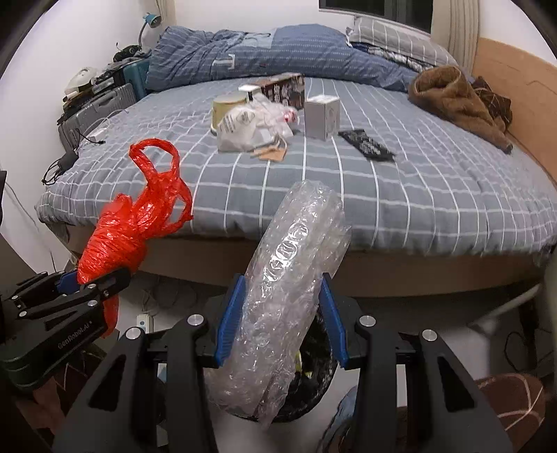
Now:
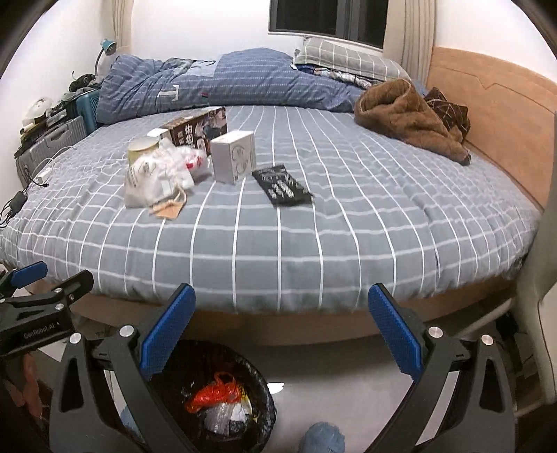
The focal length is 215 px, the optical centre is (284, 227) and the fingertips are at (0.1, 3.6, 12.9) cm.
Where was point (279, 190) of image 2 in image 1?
[367, 148]
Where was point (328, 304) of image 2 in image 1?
[409, 245]
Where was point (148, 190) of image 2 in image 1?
[246, 136]
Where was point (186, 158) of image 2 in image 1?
[282, 113]
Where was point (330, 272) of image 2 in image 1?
[414, 216]
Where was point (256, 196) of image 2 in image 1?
[349, 150]
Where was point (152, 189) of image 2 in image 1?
[251, 136]
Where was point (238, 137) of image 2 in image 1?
[329, 99]
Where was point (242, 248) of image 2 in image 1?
[348, 189]
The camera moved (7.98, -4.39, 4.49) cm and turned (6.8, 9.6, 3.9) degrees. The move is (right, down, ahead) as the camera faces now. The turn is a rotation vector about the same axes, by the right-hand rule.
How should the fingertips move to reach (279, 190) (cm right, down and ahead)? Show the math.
Same point in image 1: (367, 148)
Lens distortion: too large to triangulate
Estimated depth ≈ 30.0 cm
Right of the camera = (x - centre x) × depth / focal length = (279 - 284) × 30.0 / 215 = -0.7 cm
Down from the camera = (y - centre y) × depth / focal length = (190 - 227) × 30.0 / 215 = -5.2 cm
From the fingertips = (right, down, depth) - fingertips = (-0.7, -5.2, 30.0) - (0.1, 3.6, 12.9) = (-0.8, -8.8, 17.1) cm
Between the fingers? no
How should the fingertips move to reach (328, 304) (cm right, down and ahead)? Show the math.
Same point in image 1: (409, 245)
Lens distortion: too large to triangulate
Estimated depth ≈ 23.7 cm
Right of the camera ≈ 5.2 cm
Down from the camera ≈ 9.1 cm
From the fingertips = (right, down, depth) - fingertips = (5.2, 9.1, 23.7) - (0.1, 3.6, 12.9) = (5.1, 5.5, 10.8) cm
Between the fingers? no
